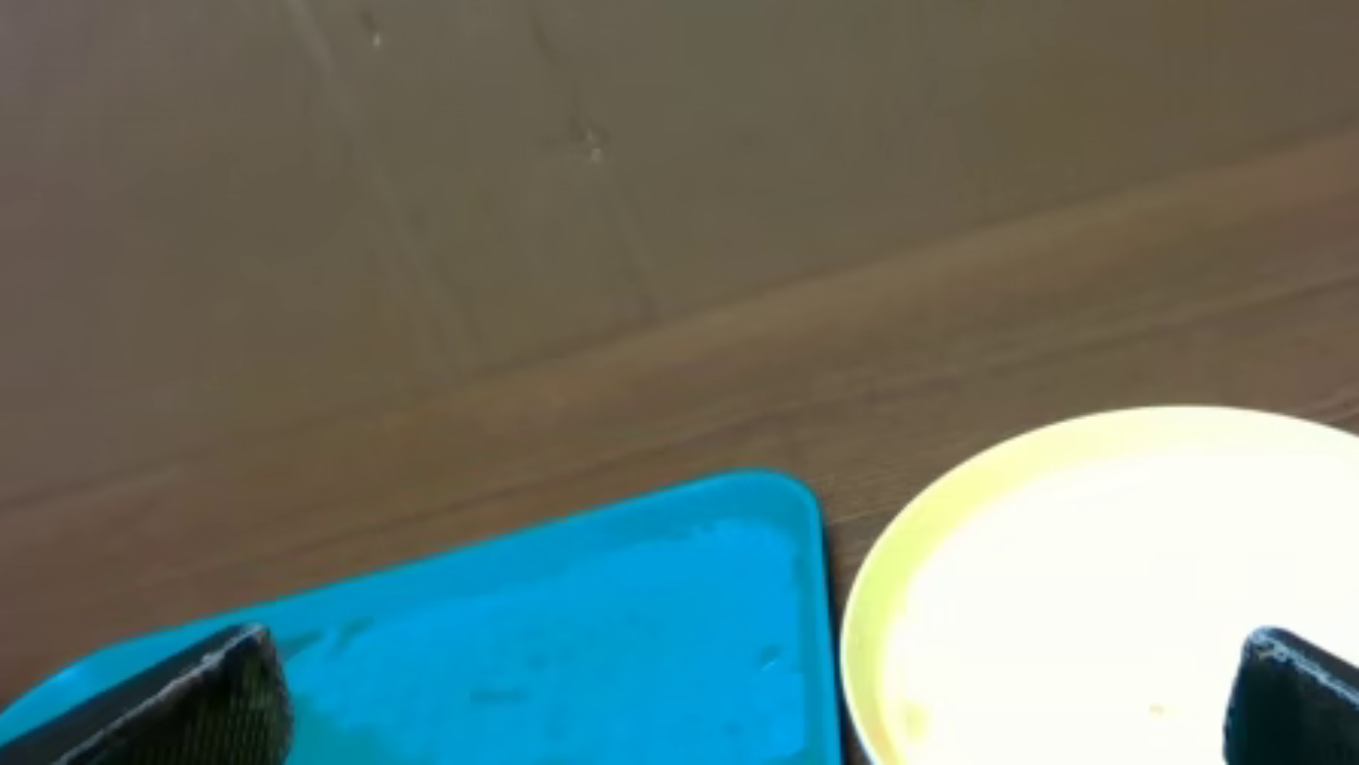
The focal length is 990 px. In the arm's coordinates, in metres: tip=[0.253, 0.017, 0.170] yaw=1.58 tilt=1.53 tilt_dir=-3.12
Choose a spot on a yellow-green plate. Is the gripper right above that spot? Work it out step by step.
Yellow-green plate: at (1142, 532)
Going straight down, the gripper lands: below the image
Offset right in the image ≈ 0.077 m
Offset up in the image ≈ 0.193 m
Image right, in the arm's axes = (cos(yaw), sin(yaw)) = (cos(1.58), sin(1.58)) = (-0.009, 1.000)
Image up, in the arm's axes = (-sin(yaw), cos(yaw)) = (-1.000, -0.009)
Move = offset right × image right + offset up × image up = 0.077 × (-0.009, 1.000) + 0.193 × (-1.000, -0.009) = (-0.194, 0.075) m
New position = tip + move = (0.253, 0.017) + (-0.194, 0.075) = (0.059, 0.092) m
Length of the move = √((-0.194)² + 0.075²) = 0.208 m
Lined up (within 0.02 m)? 0.208 ≥ 0.02, so no
